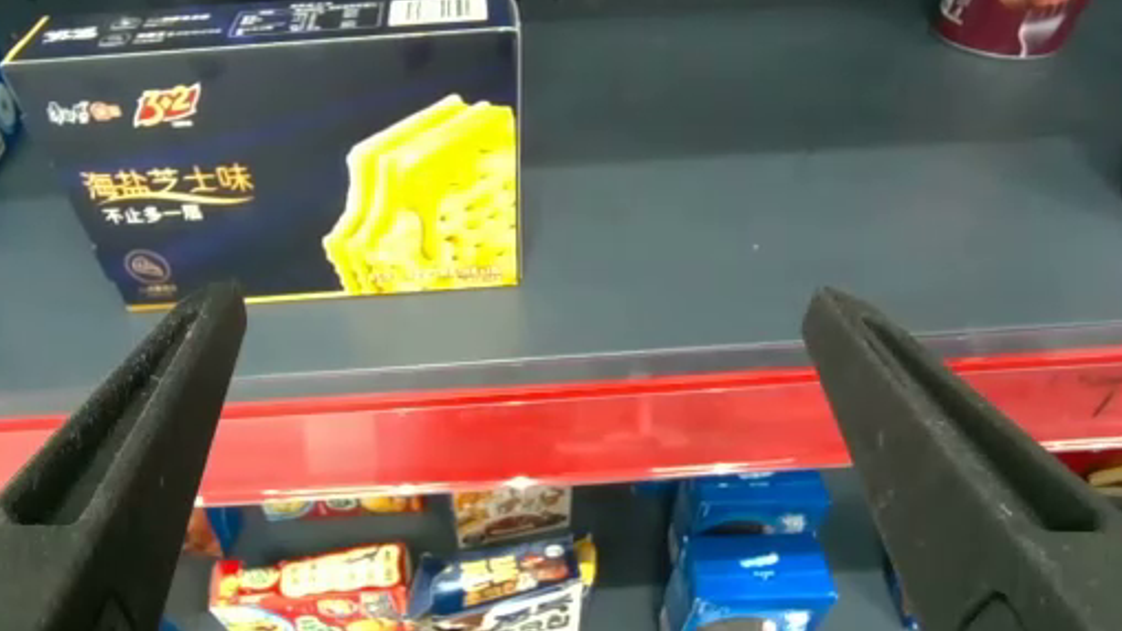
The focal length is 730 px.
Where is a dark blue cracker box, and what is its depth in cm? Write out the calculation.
Location: (292, 153)
Edges: (53, 165), (515, 137)
Span in pixels = √((515 − 53)² + (165 − 137)²) = 463 px
Actual span ≈ 15.7 cm
Depth = focal length × actual span ÷ span in pixels = 730 × 15.7 ÷ 463 = 24.8 cm
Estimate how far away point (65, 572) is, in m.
0.07
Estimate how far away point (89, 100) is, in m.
0.23
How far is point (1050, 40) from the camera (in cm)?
39.0
